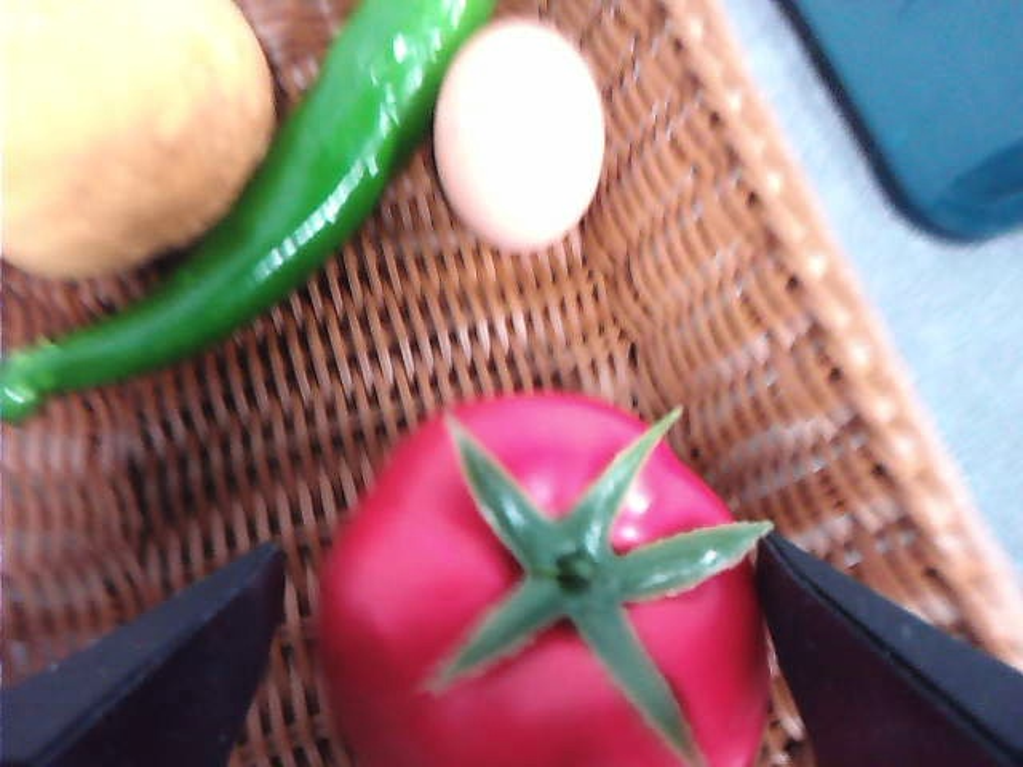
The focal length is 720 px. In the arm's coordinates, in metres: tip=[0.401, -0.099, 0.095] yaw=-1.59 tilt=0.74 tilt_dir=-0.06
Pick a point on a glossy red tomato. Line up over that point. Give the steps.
Glossy red tomato: at (544, 592)
Where the gripper would land: (529, 558)
Gap right in the picture ≈ 0.001 m
Gap up in the picture ≈ -0.007 m
Picture right, in the arm's axes = (cos(yaw), sin(yaw)) = (cos(-1.59), sin(-1.59)) = (-0.019, -1.000)
Picture up, in the arm's axes = (-sin(yaw), cos(yaw)) = (1.000, -0.019)
Move = gap right * picture right + gap up * picture up = 0.001 * (-0.019, -1.000) + (-0.007) * (1.000, -0.019) = (-0.007, -0.001) m
New position = tip + move = (0.401, -0.099) + (-0.007, -0.001) = (0.394, -0.100) m
Distance to move = sqrt((-0.007)^2 + (-0.001)^2) = 0.007 m
Already lined up (within 0.02 m)? 0.007 < 0.02, so yes
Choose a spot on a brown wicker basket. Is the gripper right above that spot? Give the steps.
Brown wicker basket: at (528, 321)
Where the gripper would land: (529, 558)
Gap right in the picture ≈ 0.003 m
Gap up in the picture ≈ 0.074 m
Picture right, in the arm's axes = (cos(yaw), sin(yaw)) = (cos(-1.59), sin(-1.59)) = (-0.019, -1.000)
Picture up, in the arm's axes = (-sin(yaw), cos(yaw)) = (1.000, -0.019)
Move = gap right * picture right + gap up * picture up = 0.003 * (-0.019, -1.000) + 0.074 * (1.000, -0.019) = (0.074, -0.004) m
New position = tip + move = (0.401, -0.099) + (0.074, -0.004) = (0.475, -0.103) m
Distance to move = sqrt(0.074^2 + (-0.004)^2) = 0.074 m
Lined up (within 0.02 m)? 0.074 >= 0.02, so no
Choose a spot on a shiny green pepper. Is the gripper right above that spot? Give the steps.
Shiny green pepper: at (272, 206)
Where the gripper would land: (529, 558)
Gap right in the picture ≈ -0.062 m
Gap up in the picture ≈ 0.091 m
Picture right, in the arm's axes = (cos(yaw), sin(yaw)) = (cos(-1.59), sin(-1.59)) = (-0.019, -1.000)
Picture up, in the arm's axes = (-sin(yaw), cos(yaw)) = (1.000, -0.019)
Move = gap right * picture right + gap up * picture up = -0.062 * (-0.019, -1.000) + 0.091 * (1.000, -0.019) = (0.092, 0.060) m
New position = tip + move = (0.401, -0.099) + (0.092, 0.060) = (0.493, -0.039) m
Distance to move = sqrt(0.092^2 + 0.060^2) = 0.110 m
Lined up (within 0.02 m)? 0.110 >= 0.02, so no
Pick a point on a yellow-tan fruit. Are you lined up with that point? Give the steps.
Yellow-tan fruit: at (119, 128)
Where the gripper would land: (529, 558)
Gap right in the picture ≈ -0.080 m
Gap up in the picture ≈ 0.081 m
Picture right, in the arm's axes = (cos(yaw), sin(yaw)) = (cos(-1.59), sin(-1.59)) = (-0.019, -1.000)
Picture up, in the arm's axes = (-sin(yaw), cos(yaw)) = (1.000, -0.019)
Move = gap right * picture right + gap up * picture up = -0.080 * (-0.019, -1.000) + 0.081 * (1.000, -0.019) = (0.083, 0.078) m
New position = tip + move = (0.401, -0.099) + (0.083, 0.078) = (0.484, -0.021) m
Distance to move = sqrt(0.083^2 + 0.078^2) = 0.114 m
Lined up (within 0.02 m)? 0.114 >= 0.02, so no
